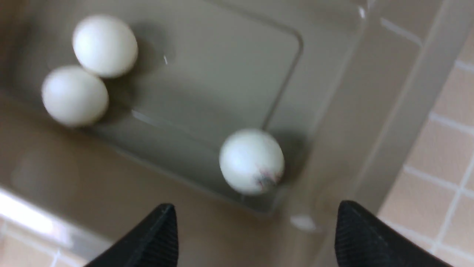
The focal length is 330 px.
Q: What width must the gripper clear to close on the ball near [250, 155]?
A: 4.0 centimeters
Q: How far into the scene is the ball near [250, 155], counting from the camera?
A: 20.1 centimeters
